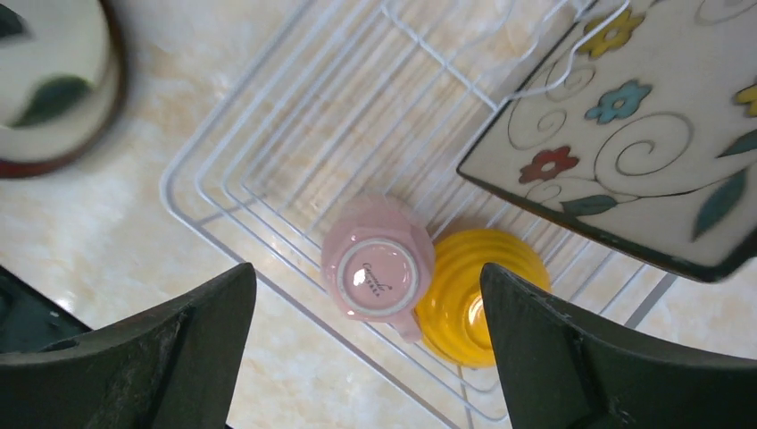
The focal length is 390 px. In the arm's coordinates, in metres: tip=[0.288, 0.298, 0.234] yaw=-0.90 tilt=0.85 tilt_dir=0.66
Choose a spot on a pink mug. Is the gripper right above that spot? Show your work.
Pink mug: at (375, 268)
Where the gripper would land: (368, 249)
Offset right in the image ≈ 0.005 m
Offset up in the image ≈ -0.012 m
Image right, in the arm's axes = (cos(yaw), sin(yaw)) = (cos(-0.90), sin(-0.90)) = (0.622, -0.783)
Image up, in the arm's axes = (-sin(yaw), cos(yaw)) = (0.783, 0.622)
Move = offset right * image right + offset up * image up = 0.005 * (0.622, -0.783) + (-0.012) * (0.783, 0.622) = (-0.006, -0.011) m
Goal = tip + move = (0.288, 0.298) + (-0.006, -0.011) = (0.282, 0.287) m
Length of the move = sqrt((-0.006)^2 + (-0.011)^2) = 0.013 m
Lined up (within 0.02 m)? 0.013 < 0.02, so yes
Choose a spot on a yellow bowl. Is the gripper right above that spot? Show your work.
Yellow bowl: at (457, 290)
Where the gripper would land: (368, 249)
Offset right in the image ≈ 0.070 m
Offset up in the image ≈ -0.040 m
Image right, in the arm's axes = (cos(yaw), sin(yaw)) = (cos(-0.90), sin(-0.90)) = (0.622, -0.783)
Image up, in the arm's axes = (-sin(yaw), cos(yaw)) = (0.783, 0.622)
Move = offset right * image right + offset up * image up = 0.070 * (0.622, -0.783) + (-0.040) * (0.783, 0.622) = (0.012, -0.080) m
Goal = tip + move = (0.288, 0.298) + (0.012, -0.080) = (0.300, 0.218) m
Length of the move = sqrt(0.012^2 + (-0.080)^2) = 0.081 m
Lined up (within 0.02 m)? 0.081 >= 0.02, so no
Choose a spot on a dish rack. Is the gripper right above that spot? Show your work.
Dish rack: at (268, 152)
Where the gripper would land: (368, 249)
Offset right in the image ≈ -0.092 m
Offset up in the image ≈ 0.074 m
Image right, in the arm's axes = (cos(yaw), sin(yaw)) = (cos(-0.90), sin(-0.90)) = (0.622, -0.783)
Image up, in the arm's axes = (-sin(yaw), cos(yaw)) = (0.783, 0.622)
Move = offset right * image right + offset up * image up = -0.092 * (0.622, -0.783) + 0.074 * (0.783, 0.622) = (0.001, 0.118) m
Goal = tip + move = (0.288, 0.298) + (0.001, 0.118) = (0.289, 0.416) m
Length of the move = sqrt(0.001^2 + 0.118^2) = 0.118 m
Lined up (within 0.02 m)? 0.118 >= 0.02, so no
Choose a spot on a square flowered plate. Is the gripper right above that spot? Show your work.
Square flowered plate: at (643, 134)
Where the gripper would land: (368, 249)
Offset right in the image ≈ 0.155 m
Offset up in the image ≈ 0.066 m
Image right, in the arm's axes = (cos(yaw), sin(yaw)) = (cos(-0.90), sin(-0.90)) = (0.622, -0.783)
Image up, in the arm's axes = (-sin(yaw), cos(yaw)) = (0.783, 0.622)
Move = offset right * image right + offset up * image up = 0.155 * (0.622, -0.783) + 0.066 * (0.783, 0.622) = (0.148, -0.080) m
Goal = tip + move = (0.288, 0.298) + (0.148, -0.080) = (0.436, 0.218) m
Length of the move = sqrt(0.148^2 + (-0.080)^2) = 0.168 m
Lined up (within 0.02 m)? 0.168 >= 0.02, so no
